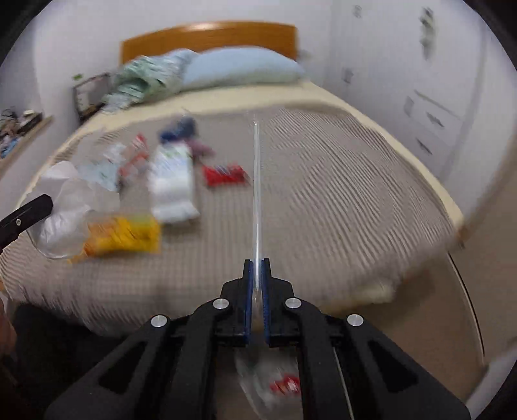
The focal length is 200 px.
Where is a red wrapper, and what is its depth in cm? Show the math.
Location: (224, 174)
Endpoints: (204, 176), (245, 172)
Span in the image = sqrt((245 - 204)**2 + (176 - 172)**2) = 41 px
Actual span ~ 9.4 cm
Distance = focal length * actual span / span in the image = 200 * 9.4 / 41 = 45.9 cm
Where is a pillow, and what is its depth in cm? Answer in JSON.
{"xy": [242, 69], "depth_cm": 106.7}
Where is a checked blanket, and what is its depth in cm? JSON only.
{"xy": [339, 194], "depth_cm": 42.0}
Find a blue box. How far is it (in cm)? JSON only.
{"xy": [179, 129], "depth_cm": 54.7}
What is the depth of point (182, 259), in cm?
29.9
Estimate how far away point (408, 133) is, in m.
0.98
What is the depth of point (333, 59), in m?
1.55
